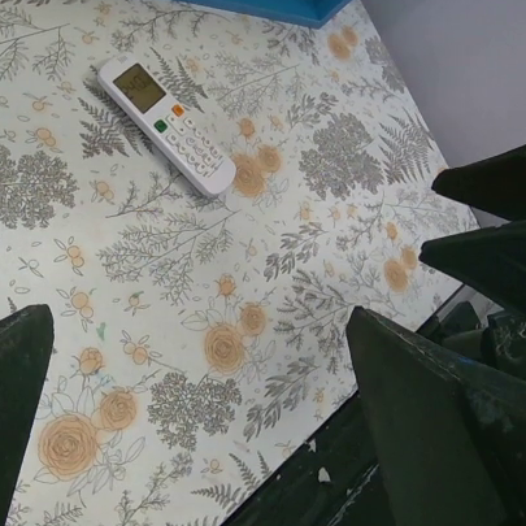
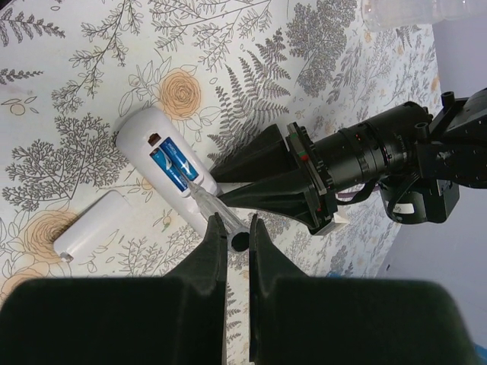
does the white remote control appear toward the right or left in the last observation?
left
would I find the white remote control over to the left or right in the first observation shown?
left
